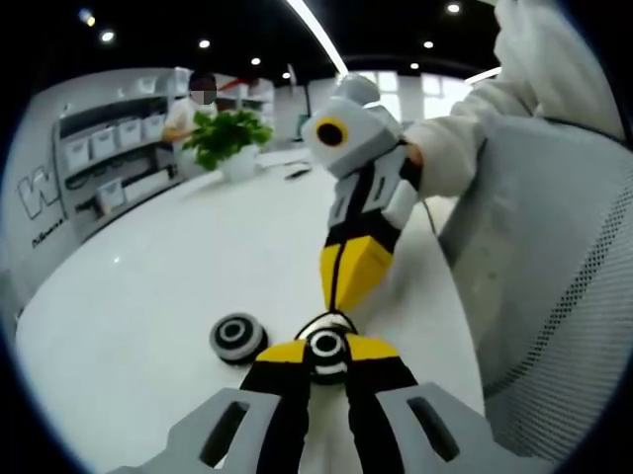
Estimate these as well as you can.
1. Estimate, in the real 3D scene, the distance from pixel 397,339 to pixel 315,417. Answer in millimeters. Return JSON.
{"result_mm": 81}
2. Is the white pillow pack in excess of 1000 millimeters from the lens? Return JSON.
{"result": null}
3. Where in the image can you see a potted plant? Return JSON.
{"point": [227, 139]}
